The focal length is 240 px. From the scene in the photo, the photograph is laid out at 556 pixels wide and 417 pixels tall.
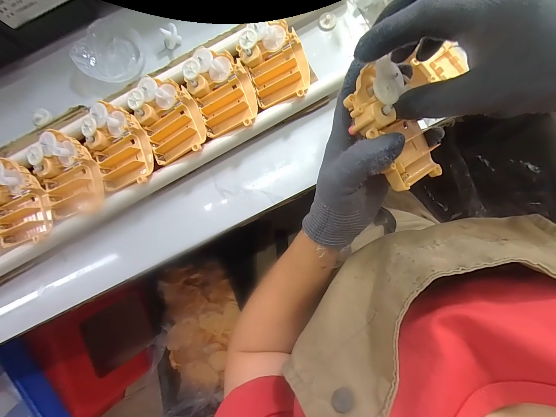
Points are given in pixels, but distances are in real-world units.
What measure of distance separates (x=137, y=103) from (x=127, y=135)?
0.04 m

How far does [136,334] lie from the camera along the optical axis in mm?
905

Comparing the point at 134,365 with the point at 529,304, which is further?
the point at 134,365

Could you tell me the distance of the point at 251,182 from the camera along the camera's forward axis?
29.9 cm

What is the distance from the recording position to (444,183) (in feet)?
2.09

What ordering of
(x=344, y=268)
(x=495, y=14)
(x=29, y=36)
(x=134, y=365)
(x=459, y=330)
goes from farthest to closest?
(x=134, y=365), (x=29, y=36), (x=344, y=268), (x=459, y=330), (x=495, y=14)

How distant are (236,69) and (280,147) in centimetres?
10.0

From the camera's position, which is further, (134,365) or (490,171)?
(134,365)

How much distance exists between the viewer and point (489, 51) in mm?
136

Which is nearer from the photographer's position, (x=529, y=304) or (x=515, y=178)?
(x=529, y=304)

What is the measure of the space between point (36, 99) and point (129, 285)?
66.6 cm

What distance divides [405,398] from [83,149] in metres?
0.37

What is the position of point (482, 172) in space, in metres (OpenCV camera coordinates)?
(0.424, -0.075, 0.491)

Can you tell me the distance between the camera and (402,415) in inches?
5.28

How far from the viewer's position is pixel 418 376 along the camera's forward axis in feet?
0.46

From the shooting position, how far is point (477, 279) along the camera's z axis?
0.553ft

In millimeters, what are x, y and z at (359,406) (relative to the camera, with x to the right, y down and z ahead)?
(48, 116, 139)

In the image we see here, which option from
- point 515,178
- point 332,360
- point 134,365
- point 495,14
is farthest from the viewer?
point 134,365

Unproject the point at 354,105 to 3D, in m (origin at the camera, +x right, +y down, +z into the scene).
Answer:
(0.058, -0.079, 0.181)

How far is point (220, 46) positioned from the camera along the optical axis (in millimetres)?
282

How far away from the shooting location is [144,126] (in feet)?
0.91

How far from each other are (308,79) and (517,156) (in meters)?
0.42

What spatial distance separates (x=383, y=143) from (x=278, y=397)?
21.6 cm
